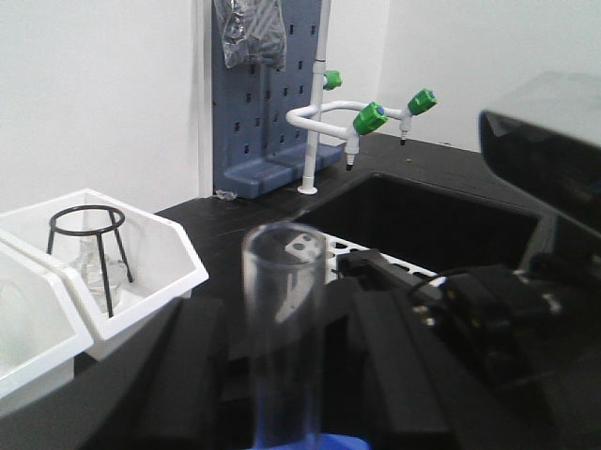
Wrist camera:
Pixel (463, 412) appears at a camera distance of 7.5 centimetres.
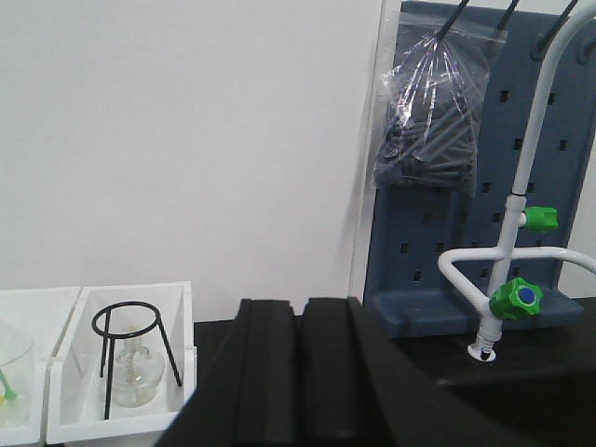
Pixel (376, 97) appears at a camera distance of 74.5 centimetres.
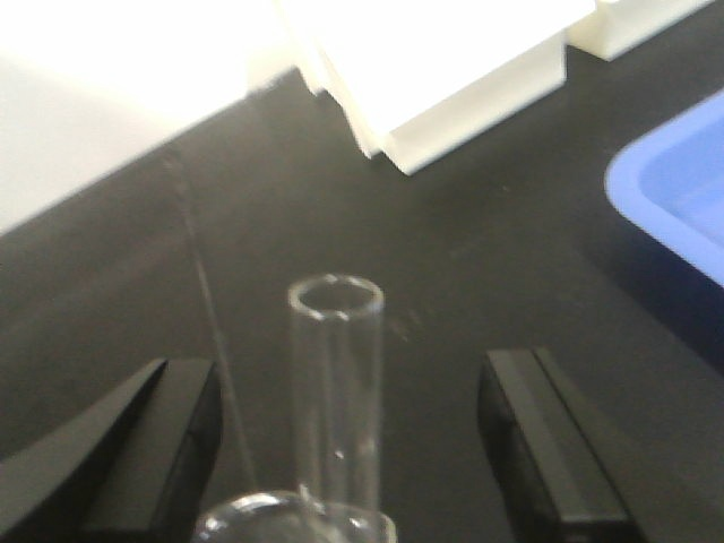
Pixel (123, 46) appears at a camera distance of 52.8 centimetres.
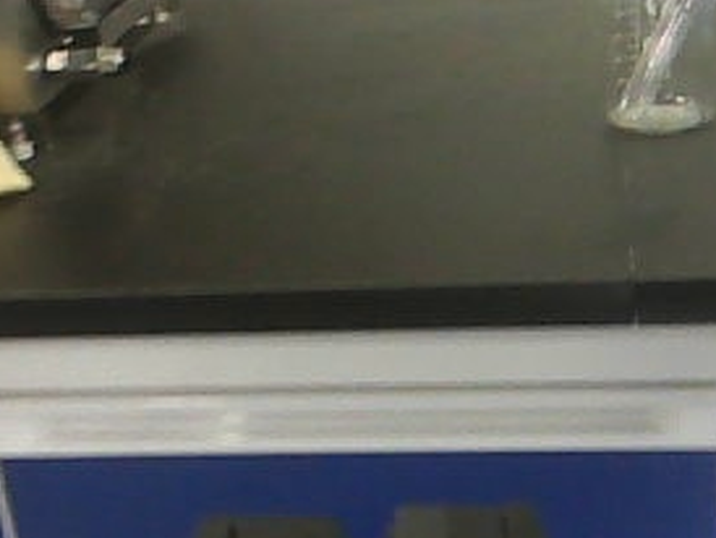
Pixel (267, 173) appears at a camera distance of 78.4 centimetres.
